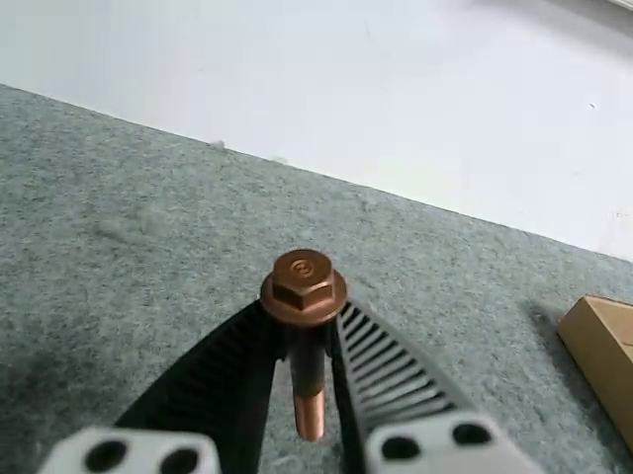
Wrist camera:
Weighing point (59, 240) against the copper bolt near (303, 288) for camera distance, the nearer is the copper bolt near (303, 288).
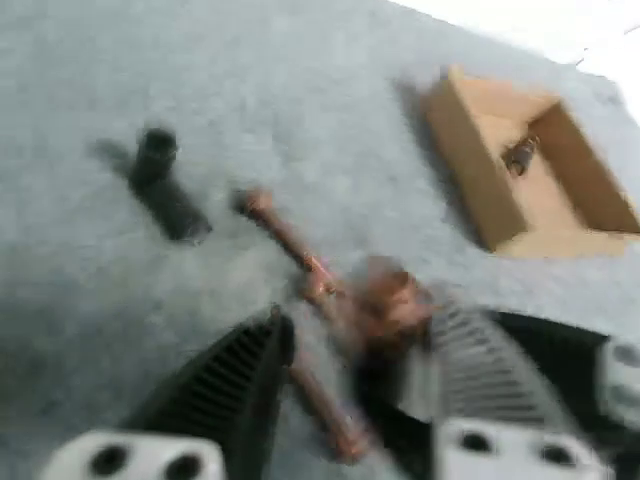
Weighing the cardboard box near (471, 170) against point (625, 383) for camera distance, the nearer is point (625, 383).
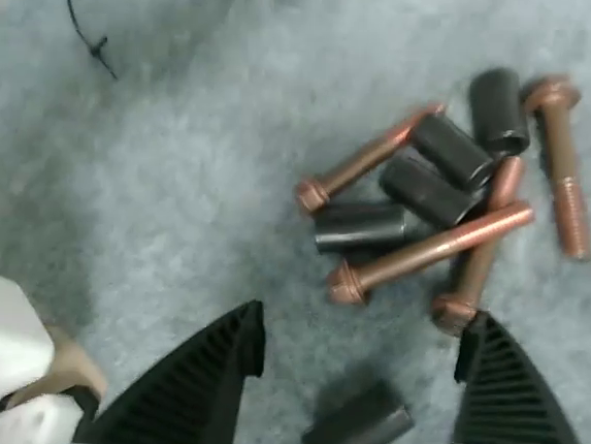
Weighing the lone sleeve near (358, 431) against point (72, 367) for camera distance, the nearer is the lone sleeve near (358, 431).
